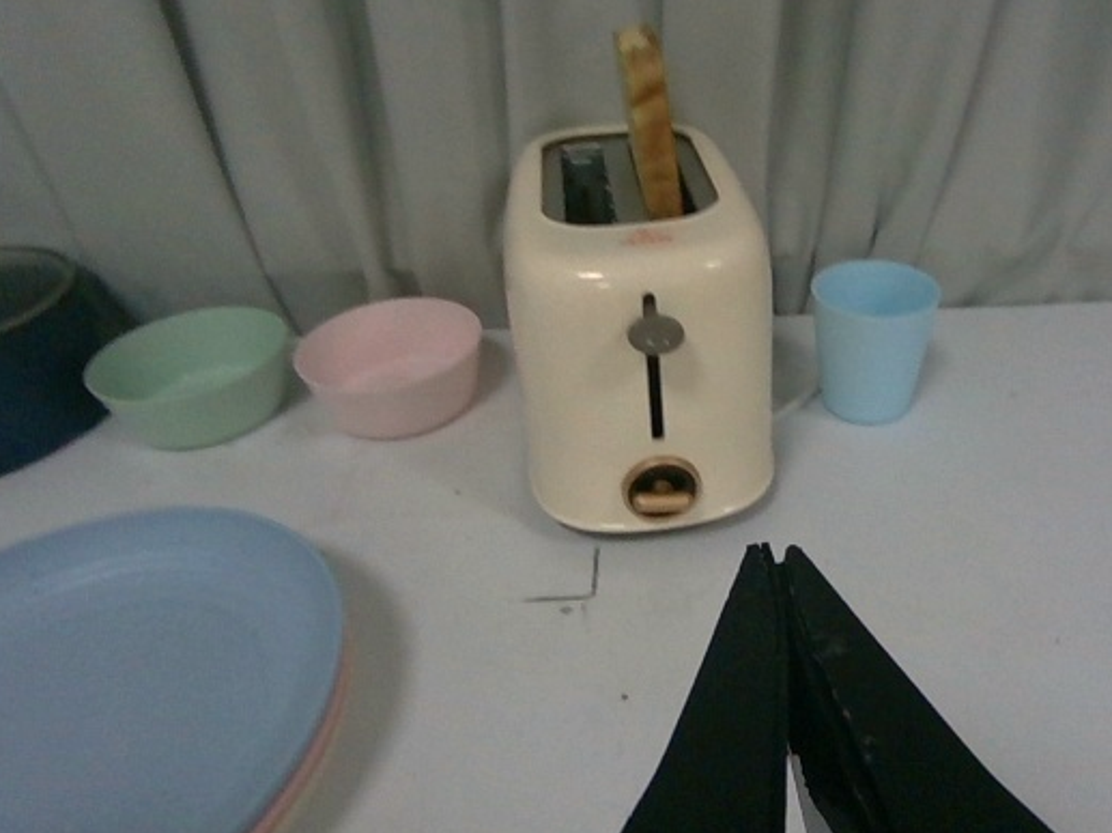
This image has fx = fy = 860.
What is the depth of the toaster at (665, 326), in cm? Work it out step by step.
Physical span ~ 12.3 cm
Endpoints: (513, 336), (770, 320)
Span in pixels = sqrt((770 - 513)**2 + (336 - 320)**2) = 257 px
Distance from the camera = focal length * physical span / span in pixels = 860 * 12.3 / 257 = 41.2 cm
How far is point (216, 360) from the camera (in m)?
0.601
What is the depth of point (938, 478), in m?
0.495
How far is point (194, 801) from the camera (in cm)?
32.7
